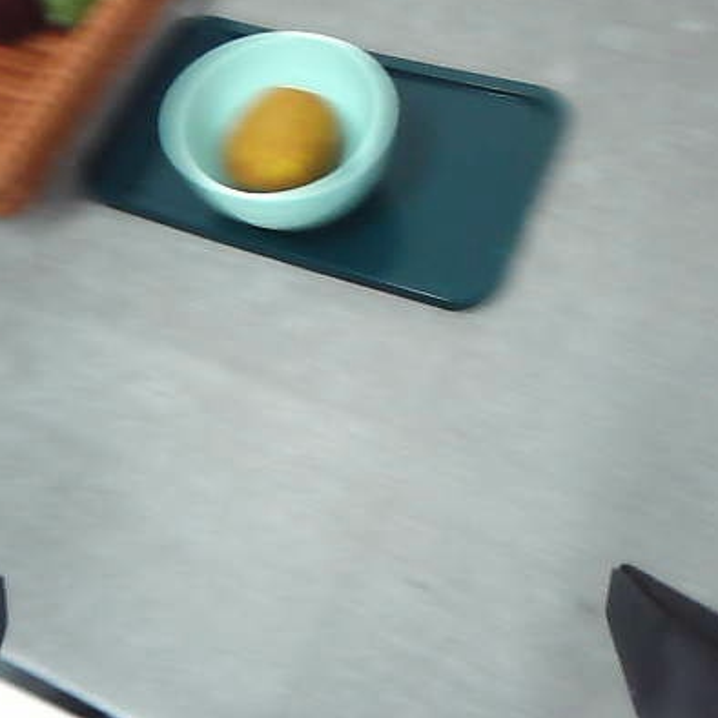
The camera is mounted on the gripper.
(1) After a horizontal flip (left swapped with right), which half of the image would the part of the bowl at (208, 97) be in, left or right? Answer in JSON.
Solution: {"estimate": "right"}
(2) If we cropped this photo down to only its right half, would the part of the bowl at (208, 97) still be in it? Answer in JSON.
Solution: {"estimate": "no"}
